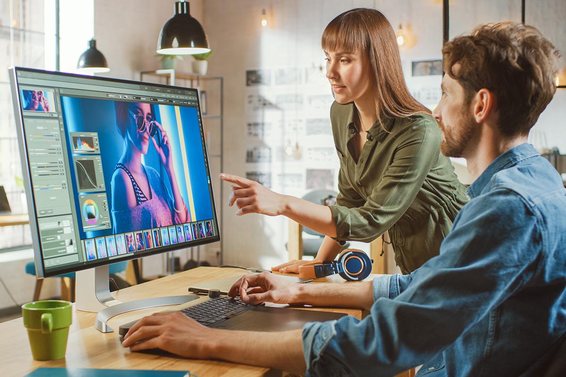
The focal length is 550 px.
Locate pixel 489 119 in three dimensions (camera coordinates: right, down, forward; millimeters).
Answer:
(365, -121, 974)

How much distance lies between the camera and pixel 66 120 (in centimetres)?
107

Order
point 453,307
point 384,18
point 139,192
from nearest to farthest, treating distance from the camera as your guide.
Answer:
point 453,307 → point 139,192 → point 384,18

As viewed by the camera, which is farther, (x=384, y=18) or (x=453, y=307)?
(x=384, y=18)

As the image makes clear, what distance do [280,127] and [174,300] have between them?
432 cm

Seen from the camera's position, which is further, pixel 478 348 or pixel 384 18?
pixel 384 18

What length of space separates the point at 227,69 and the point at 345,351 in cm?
525

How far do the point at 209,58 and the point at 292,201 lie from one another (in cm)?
477

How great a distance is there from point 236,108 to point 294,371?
499 cm

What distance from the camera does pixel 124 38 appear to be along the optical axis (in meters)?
4.96

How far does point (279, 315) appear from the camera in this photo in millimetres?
1142

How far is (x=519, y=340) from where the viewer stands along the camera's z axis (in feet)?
2.75

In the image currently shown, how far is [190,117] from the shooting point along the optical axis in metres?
1.40

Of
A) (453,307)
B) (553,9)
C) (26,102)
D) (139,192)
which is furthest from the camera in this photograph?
(553,9)

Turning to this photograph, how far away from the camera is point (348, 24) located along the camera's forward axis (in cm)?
167

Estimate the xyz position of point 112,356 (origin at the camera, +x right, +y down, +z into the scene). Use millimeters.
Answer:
(-292, 287, 940)

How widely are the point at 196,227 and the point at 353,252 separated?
442 mm

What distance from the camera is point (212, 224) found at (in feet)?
4.66

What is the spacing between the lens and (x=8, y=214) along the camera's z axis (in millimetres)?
3707

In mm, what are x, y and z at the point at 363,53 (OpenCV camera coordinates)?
(246, -412, 1676)

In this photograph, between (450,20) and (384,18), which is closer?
(384,18)

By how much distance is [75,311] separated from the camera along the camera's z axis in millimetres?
1247

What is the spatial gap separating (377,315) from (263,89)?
495 cm
